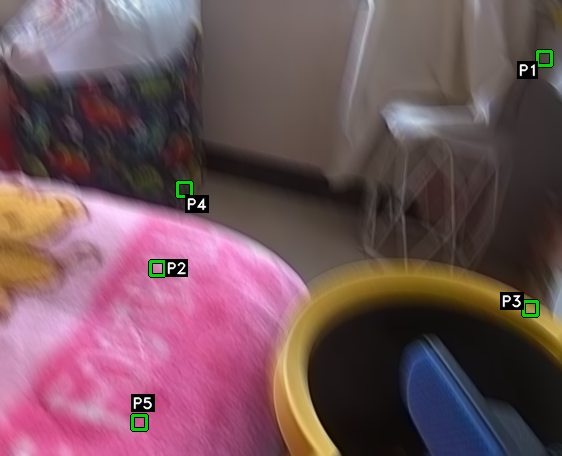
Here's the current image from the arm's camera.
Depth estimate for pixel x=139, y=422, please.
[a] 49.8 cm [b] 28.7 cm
b
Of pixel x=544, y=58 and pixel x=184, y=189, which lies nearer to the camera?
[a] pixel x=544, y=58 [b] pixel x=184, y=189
a
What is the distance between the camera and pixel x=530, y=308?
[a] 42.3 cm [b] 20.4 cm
a
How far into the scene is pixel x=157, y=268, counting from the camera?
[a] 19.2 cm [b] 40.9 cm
b
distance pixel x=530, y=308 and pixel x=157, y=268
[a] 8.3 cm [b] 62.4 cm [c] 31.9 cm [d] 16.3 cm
c
